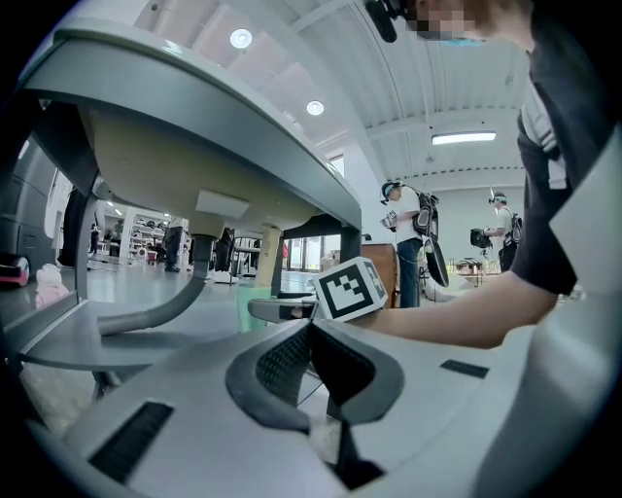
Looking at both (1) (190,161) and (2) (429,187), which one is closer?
(1) (190,161)

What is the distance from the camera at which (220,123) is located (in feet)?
0.366

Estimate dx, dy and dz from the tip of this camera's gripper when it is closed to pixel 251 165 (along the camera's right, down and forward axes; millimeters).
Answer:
(-75, -150, 41)

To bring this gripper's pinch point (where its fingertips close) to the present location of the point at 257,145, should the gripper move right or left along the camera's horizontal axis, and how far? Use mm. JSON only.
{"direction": "left", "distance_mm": 71}

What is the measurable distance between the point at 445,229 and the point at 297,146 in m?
4.255

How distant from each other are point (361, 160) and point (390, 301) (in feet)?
14.998

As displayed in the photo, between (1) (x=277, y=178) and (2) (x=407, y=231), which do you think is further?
(2) (x=407, y=231)

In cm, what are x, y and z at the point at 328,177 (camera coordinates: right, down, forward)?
(3.8, -14.4, 27.9)

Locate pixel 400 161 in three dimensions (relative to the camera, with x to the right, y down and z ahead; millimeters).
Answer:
(2046, -1926, 2676)

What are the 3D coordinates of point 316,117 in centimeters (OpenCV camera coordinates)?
(24.2, -436.6, 391.2)

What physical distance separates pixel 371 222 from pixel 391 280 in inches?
125.38

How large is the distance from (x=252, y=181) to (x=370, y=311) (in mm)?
236

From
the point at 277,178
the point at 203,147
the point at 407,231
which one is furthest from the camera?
the point at 407,231

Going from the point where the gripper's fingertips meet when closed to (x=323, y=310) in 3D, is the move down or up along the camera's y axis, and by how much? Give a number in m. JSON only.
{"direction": "down", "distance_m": 0.023}

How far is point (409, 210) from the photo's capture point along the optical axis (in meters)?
1.074

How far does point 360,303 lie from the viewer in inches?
6.15

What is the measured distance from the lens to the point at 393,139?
2.131 metres

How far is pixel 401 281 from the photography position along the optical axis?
1.167 meters

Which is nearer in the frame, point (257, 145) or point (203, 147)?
point (203, 147)

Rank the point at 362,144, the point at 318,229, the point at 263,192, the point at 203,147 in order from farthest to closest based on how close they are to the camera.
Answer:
the point at 362,144, the point at 318,229, the point at 263,192, the point at 203,147

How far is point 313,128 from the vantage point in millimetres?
4440

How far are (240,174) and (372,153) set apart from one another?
2.945 meters

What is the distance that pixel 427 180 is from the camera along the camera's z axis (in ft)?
9.615

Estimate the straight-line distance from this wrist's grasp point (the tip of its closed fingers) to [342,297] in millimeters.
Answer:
64

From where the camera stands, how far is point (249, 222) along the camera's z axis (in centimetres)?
31.5

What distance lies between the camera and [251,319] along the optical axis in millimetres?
240

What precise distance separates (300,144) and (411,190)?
4.361 ft
